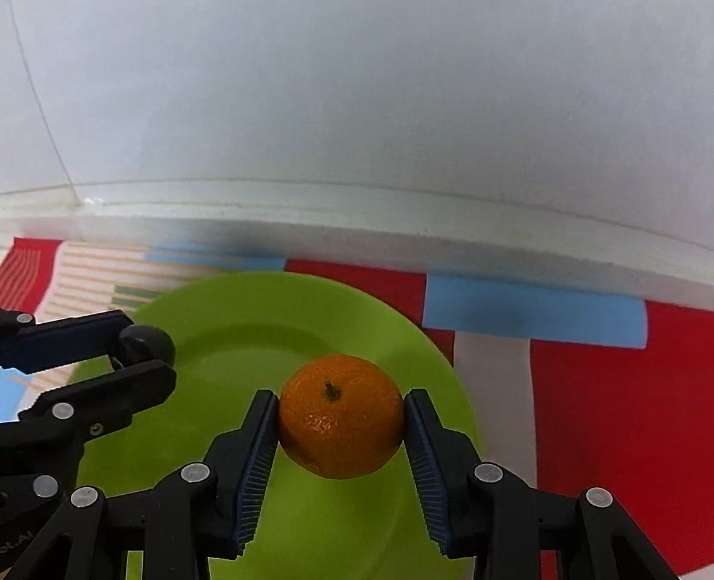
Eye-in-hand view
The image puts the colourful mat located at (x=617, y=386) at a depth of 0.187 m.
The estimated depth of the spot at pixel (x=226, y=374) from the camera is 0.195 m.
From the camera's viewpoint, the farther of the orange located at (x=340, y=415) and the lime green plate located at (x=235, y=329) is the lime green plate.
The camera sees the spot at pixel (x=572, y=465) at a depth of 0.163 m.
